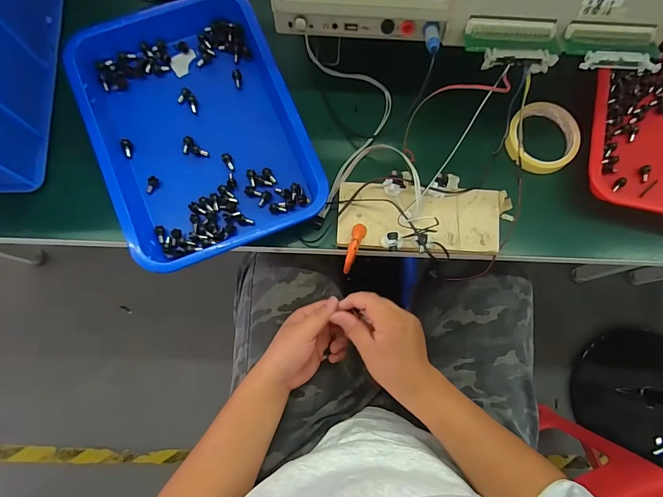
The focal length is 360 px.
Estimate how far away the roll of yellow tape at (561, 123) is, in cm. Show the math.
Edges: (504, 139), (580, 139)
True span ≈ 10.0 cm
Span in pixels = 580 - 504 = 76 px
Depth = focal length × true span / span in pixels = 360 × 10.0 / 76 = 47.4 cm
